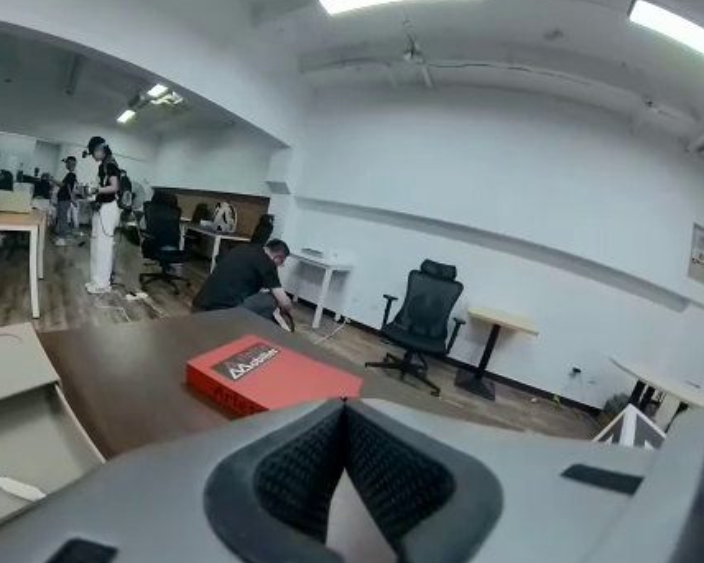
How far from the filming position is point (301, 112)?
2.77 m

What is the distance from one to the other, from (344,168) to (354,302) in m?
1.56

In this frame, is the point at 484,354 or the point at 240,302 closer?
the point at 240,302

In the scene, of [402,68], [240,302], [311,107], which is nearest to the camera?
[240,302]

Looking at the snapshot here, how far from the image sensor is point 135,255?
122.16 inches

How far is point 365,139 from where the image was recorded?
2581 mm

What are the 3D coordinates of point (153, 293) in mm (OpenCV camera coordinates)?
(-2034, 132, 2110)

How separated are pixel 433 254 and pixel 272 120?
92.11 inches

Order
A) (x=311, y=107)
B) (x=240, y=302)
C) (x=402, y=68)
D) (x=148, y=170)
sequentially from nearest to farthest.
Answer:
1. (x=240, y=302)
2. (x=402, y=68)
3. (x=311, y=107)
4. (x=148, y=170)

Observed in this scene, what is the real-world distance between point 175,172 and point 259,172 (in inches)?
101.86

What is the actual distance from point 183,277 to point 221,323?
286.8 cm

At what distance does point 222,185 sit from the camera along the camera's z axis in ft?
11.93

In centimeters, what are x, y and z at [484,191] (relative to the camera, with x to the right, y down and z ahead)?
(127.0, -85.1, 214.6)

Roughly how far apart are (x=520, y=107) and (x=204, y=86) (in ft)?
9.86

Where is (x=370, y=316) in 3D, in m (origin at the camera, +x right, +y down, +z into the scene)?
(0.217, 0.404, 2.797)

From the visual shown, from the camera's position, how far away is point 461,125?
84.87 inches

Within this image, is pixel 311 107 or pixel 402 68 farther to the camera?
pixel 311 107

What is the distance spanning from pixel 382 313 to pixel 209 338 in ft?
7.75

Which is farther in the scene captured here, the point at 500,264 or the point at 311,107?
the point at 311,107

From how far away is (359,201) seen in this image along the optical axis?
2.68m

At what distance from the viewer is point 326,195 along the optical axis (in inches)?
111.92

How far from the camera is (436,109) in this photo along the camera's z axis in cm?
223.4

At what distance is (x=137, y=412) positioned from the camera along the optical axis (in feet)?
0.76
